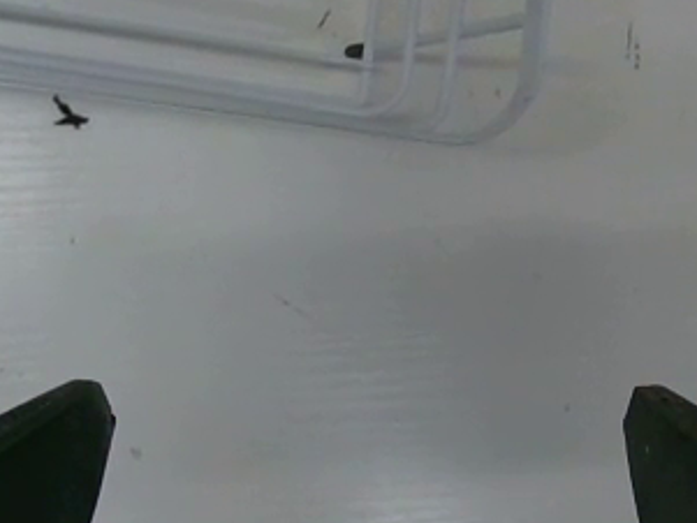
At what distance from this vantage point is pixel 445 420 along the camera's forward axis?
0.333 meters

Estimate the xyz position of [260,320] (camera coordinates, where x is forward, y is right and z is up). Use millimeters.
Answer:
(314, -30, -20)

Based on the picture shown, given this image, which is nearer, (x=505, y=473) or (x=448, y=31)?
(x=448, y=31)

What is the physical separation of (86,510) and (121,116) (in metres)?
0.179

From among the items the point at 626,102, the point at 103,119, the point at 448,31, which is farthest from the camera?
the point at 626,102

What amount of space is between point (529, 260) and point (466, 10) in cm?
9.3

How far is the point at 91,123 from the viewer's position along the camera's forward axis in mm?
296

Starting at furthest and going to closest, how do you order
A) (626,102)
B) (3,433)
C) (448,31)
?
(626,102), (448,31), (3,433)

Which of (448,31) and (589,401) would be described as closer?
(448,31)

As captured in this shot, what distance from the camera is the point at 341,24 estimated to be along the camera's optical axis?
0.312 metres

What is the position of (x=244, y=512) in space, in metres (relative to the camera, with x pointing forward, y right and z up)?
(0.319, -0.036, -0.088)

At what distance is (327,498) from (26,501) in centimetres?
21.2

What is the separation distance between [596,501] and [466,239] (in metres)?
0.118

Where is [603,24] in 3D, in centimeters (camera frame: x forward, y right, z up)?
(33.3, 9.4, 8.8)

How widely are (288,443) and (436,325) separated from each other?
6.7 centimetres

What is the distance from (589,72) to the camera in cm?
33.3

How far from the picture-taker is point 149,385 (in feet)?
1.010

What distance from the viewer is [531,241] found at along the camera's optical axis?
1.095 feet

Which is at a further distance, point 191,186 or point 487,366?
point 487,366

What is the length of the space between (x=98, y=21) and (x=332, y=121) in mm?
81

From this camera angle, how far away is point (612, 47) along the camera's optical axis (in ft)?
1.098

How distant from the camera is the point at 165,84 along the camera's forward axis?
0.300 metres

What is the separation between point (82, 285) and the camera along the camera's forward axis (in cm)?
30.0
